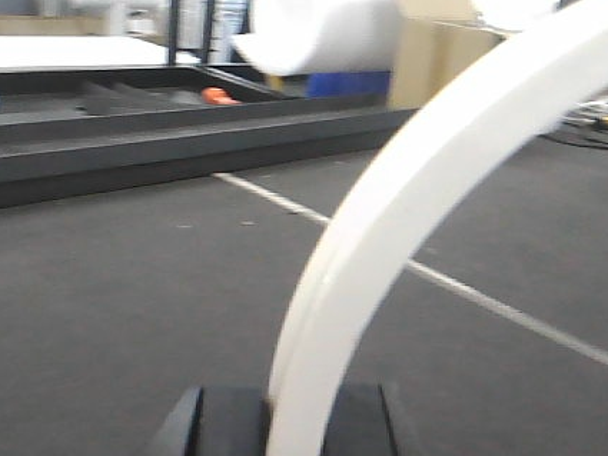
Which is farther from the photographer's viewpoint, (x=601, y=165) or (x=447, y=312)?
(x=601, y=165)

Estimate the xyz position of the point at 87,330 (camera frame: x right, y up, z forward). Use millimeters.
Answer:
(-222, -106, 717)

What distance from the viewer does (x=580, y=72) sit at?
8.7 centimetres

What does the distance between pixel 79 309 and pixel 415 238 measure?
28.02 inches

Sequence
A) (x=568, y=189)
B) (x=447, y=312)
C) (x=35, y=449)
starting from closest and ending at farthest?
(x=35, y=449)
(x=447, y=312)
(x=568, y=189)

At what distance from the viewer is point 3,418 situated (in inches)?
23.40

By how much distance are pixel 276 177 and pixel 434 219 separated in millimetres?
1003

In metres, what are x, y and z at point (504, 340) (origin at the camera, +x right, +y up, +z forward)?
(0.244, -0.138, 0.876)

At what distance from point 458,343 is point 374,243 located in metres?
0.797

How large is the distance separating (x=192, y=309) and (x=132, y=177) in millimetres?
263

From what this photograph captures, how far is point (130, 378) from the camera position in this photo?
0.688 meters

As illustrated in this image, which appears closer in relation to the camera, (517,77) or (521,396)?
(517,77)

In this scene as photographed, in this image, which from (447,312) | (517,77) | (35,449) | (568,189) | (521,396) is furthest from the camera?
(568,189)

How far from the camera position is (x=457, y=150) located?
0.285 feet

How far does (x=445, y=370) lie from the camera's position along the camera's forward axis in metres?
0.793

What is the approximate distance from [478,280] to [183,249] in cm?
43.9

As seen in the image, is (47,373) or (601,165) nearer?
(47,373)

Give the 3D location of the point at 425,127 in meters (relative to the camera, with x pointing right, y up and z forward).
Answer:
(0.016, 0.013, 0.092)

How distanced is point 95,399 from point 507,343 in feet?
1.614

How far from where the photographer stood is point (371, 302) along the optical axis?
3.53 inches

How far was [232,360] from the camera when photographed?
77.1 cm

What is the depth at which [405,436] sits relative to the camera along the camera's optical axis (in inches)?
3.92

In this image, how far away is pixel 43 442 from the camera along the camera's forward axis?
0.595m
